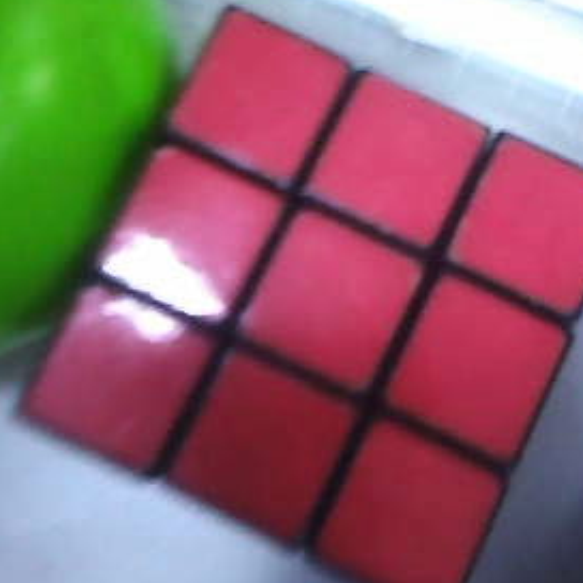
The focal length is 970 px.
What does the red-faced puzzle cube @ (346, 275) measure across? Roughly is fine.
2 in.
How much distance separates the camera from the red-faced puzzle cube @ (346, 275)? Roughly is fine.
5 in.
